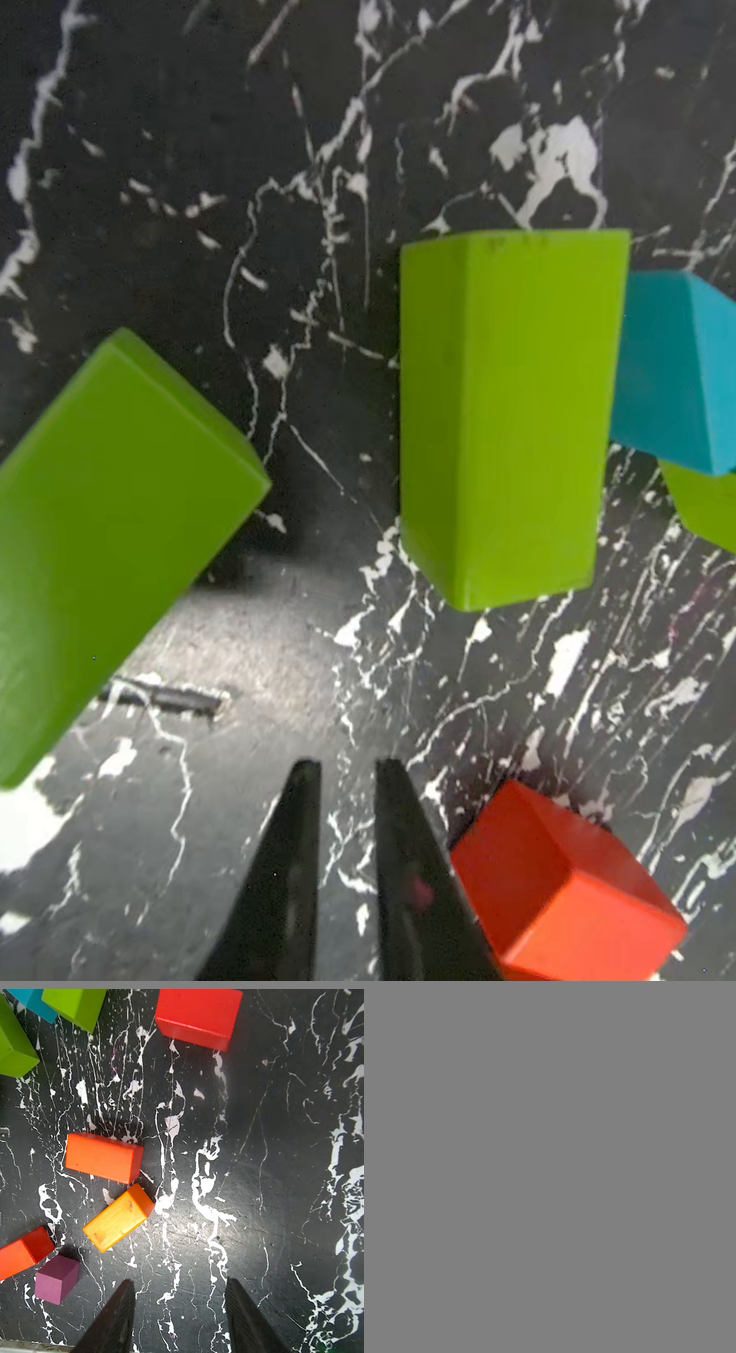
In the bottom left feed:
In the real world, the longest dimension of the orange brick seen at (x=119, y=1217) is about 7cm.
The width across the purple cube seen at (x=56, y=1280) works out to 4cm.
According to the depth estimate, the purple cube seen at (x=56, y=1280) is 21cm from the camera.
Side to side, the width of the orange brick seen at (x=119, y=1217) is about 3cm.
